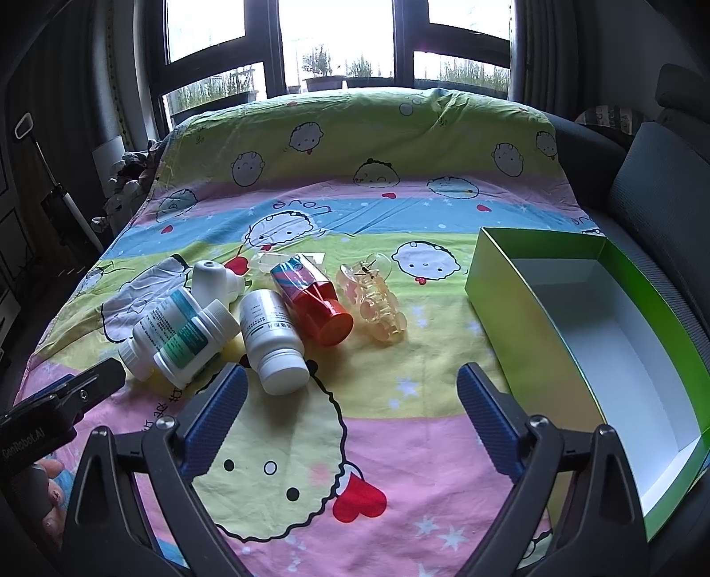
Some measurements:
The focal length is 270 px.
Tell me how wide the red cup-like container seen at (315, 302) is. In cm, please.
Something like 3.8 centimeters.

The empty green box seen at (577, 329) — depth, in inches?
Estimated at 8.4 inches.

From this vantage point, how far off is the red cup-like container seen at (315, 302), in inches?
That's 8.1 inches.

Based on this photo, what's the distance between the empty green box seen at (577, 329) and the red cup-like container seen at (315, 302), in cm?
About 26.3 centimeters, straight-line.

